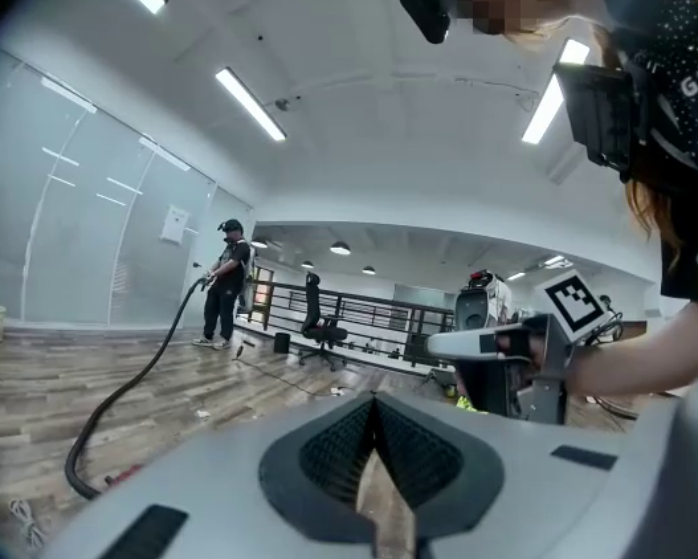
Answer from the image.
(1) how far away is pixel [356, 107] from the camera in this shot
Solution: 2.60 metres
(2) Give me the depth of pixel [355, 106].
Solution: 2.59 metres
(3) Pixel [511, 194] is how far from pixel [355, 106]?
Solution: 2.81 metres
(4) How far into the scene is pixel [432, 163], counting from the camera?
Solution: 2.94 metres
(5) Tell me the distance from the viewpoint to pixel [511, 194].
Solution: 2.45 metres
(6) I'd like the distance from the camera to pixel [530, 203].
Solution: 2.32 metres
